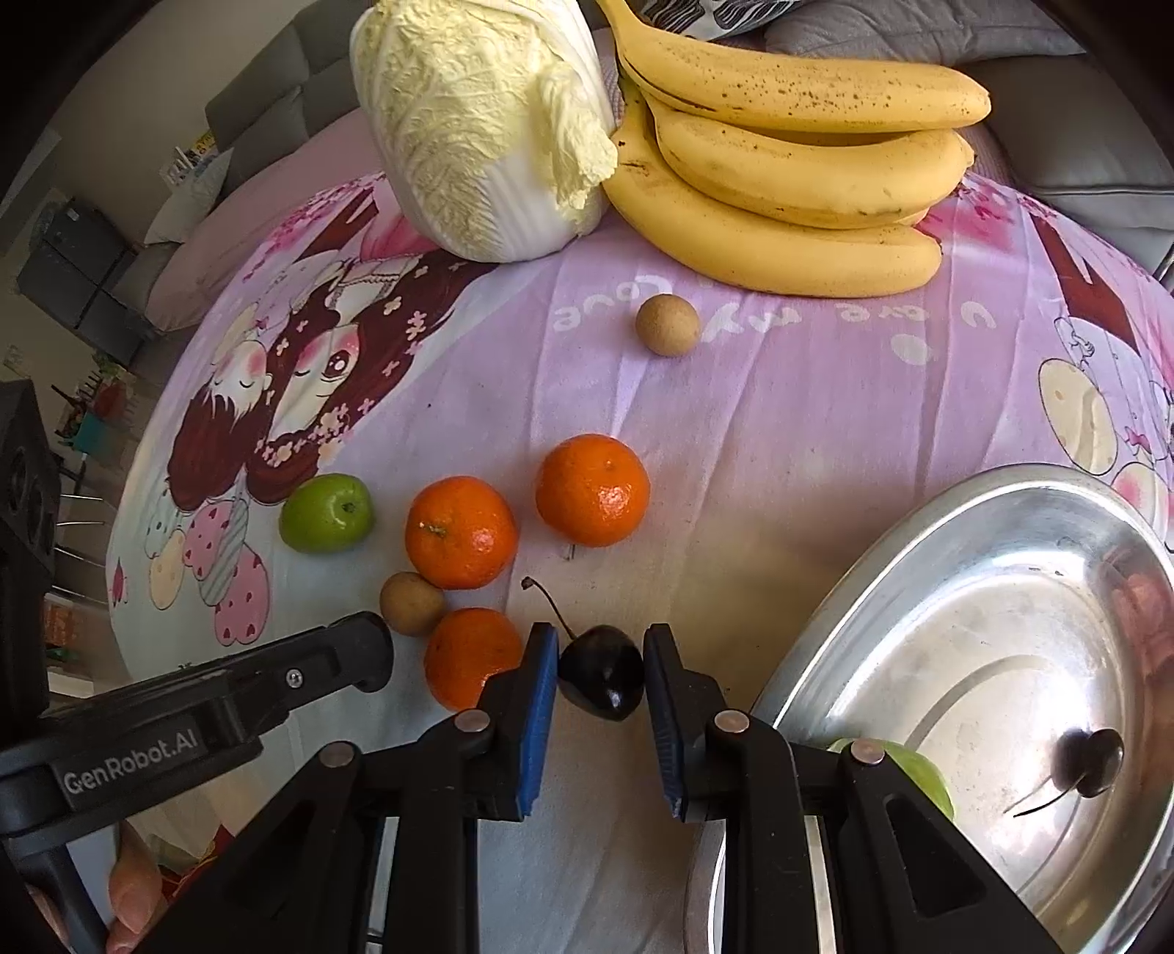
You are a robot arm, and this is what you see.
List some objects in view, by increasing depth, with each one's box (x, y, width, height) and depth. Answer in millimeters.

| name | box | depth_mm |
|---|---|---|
| yellow banana bunch | [647, 96, 327, 133] | 131 |
| brown longan fruit | [379, 572, 68, 64] | 148 |
| brown longan fruit | [635, 294, 67, 63] | 156 |
| yellow banana bunch | [603, 78, 338, 219] | 157 |
| green lime | [279, 473, 96, 80] | 165 |

